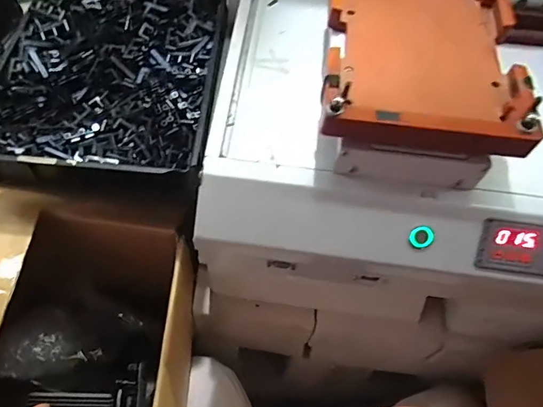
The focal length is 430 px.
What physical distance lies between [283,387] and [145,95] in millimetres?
683

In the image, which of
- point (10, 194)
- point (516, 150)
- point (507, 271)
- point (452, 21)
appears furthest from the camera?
point (10, 194)

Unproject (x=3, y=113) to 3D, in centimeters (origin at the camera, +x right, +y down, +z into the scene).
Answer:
(-35.2, -11.7, 53.6)

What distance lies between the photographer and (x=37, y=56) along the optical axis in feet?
1.91

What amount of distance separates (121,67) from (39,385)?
0.56 meters

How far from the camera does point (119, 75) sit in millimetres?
595

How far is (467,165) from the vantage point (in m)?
0.38

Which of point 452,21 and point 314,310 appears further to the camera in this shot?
point 314,310

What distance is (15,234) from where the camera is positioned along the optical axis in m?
0.53

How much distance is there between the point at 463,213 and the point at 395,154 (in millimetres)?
77

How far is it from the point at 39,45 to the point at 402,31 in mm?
473

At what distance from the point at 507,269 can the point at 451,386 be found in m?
0.46

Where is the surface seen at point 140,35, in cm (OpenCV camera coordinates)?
(-18.8, -23.4, 61.8)

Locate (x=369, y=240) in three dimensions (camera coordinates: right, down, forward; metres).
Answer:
(0.085, 0.035, 0.397)

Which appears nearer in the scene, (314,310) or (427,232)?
(427,232)

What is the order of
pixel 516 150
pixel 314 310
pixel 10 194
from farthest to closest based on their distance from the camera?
pixel 314 310
pixel 10 194
pixel 516 150

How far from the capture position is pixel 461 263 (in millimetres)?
392

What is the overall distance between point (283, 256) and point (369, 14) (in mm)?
238

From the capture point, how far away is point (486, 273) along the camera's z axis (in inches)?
15.44

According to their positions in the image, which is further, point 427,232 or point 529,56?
point 529,56

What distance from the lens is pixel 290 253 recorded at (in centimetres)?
41.0

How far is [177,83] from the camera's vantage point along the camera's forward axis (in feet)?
2.00

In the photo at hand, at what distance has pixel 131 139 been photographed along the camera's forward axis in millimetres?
539
